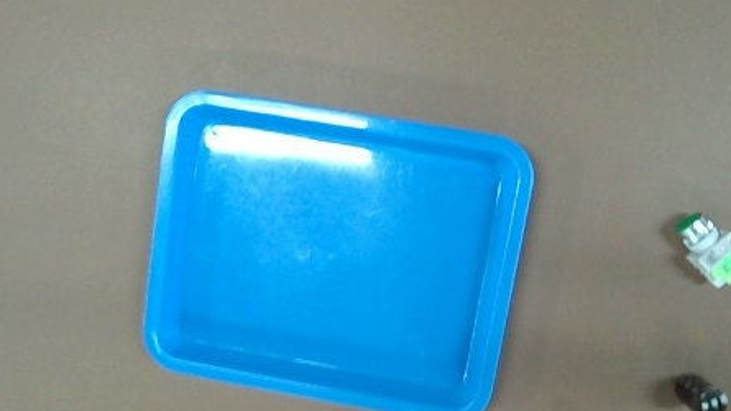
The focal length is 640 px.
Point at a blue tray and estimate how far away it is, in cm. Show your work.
Position in the image: (339, 253)
Edges: (153, 223), (513, 287)
Size in pixels = √((513 − 153)² + (287 − 223)²) = 366 px
True size ≈ 33.7 cm
Distance = focal length × true size ÷ size in pixels = 640 × 33.7 ÷ 366 = 58.9 cm
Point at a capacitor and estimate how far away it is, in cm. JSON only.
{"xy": [700, 397], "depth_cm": 55.4}
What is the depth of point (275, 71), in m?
0.588
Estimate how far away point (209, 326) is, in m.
0.627
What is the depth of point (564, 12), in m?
0.557
